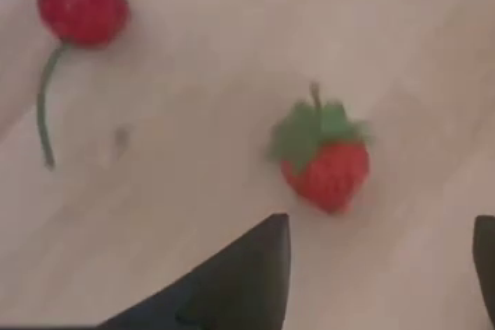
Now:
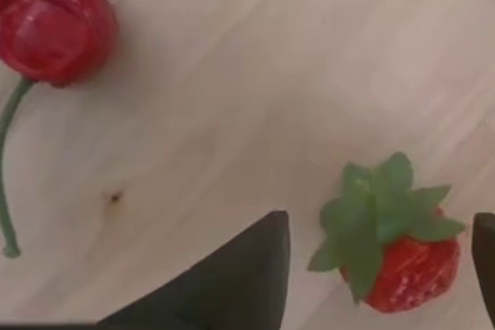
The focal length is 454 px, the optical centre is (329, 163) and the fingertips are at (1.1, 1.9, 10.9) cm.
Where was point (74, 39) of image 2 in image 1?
[101, 13]
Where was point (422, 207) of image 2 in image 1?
[351, 133]
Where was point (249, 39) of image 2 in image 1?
[222, 21]
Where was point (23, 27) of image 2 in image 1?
[66, 4]
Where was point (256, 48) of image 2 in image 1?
[227, 27]
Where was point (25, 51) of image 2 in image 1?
[67, 19]
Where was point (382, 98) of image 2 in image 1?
[320, 62]
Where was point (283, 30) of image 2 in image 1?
[246, 14]
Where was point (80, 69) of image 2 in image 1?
[103, 36]
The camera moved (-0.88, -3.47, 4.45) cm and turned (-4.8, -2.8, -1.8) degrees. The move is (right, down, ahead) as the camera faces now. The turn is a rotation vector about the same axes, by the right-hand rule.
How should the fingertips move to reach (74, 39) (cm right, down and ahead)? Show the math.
In image 1: (101, 13)
Lens distortion: small
Corrected for the turn = (101, 13) rotated by (4.8, 2.8, 1.8) degrees = (127, -33)
Disparity in y = -33 − 39 = -72 px
Pixels from centre = -33 − 163 = -196 px
Depth = (focal length × move down − pixels from centre × move ahead) / disparity = (454 × (-3.47) − (-196) × 4.45) / (-72) = (-1575.38 − (-872.2)) / (-72) = -703.18 / (-72) = 9.8 cm
Right of the camera = (x − centre x) × depth / focal length = (74 − 329) × 9.8 / 454 = -5.5 cm
Down from the camera = (y − centre y) × depth / focal length = (39 − 163) × 9.8 / 454 = -2.7 cm
Offset = (right, down, depth) − fingertips = (-5.5, -2.7, 9.8) − (1.1, 1.9, 10.9) = (-6.6, -4.6, -1.1) cm
Is that point where the fingertips would close? no
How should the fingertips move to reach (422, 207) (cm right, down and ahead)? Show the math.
In image 1: (351, 133)
Lens distortion: small
Corrected for the turn = (351, 133) rotated by (4.8, 2.8, 1.8) degrees = (375, 95)
Disparity in y = 95 − 207 = -112 px
Pixels from centre = 95 − 163 = -68 px
Depth = (focal length × move down − pixels from centre × move ahead) / disparity = (454 × (-3.47) − (-68) × 4.45) / (-112) = (-1575.38 − (-302.6)) / (-112) = -1272.78 / (-112) = 11.4 cm
Right of the camera = (x − centre x) × depth / focal length = (422 − 329) × 11.4 / 454 = 2.3 cm
Down from the camera = (y − centre y) × depth / focal length = (207 − 163) × 11.4 / 454 = 1.1 cm
Offset = (right, down, depth) − fingertips = (2.3, 1.1, 11.4) − (1.1, 1.9, 10.9) = (1.2, -0.8, 0.5) cm
Is that point where the fingertips would close? maybe
